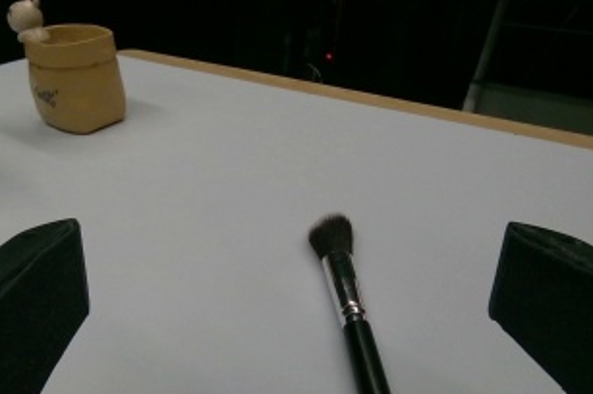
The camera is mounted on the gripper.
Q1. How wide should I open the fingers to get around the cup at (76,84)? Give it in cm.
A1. Something like 7.5 cm.

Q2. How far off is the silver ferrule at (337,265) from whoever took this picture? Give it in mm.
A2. It's roughly 204 mm from the lens.

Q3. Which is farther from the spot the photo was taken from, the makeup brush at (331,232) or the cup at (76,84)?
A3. The cup is deeper.

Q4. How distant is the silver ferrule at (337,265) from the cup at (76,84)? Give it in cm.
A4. Somewhere around 27.0 cm.

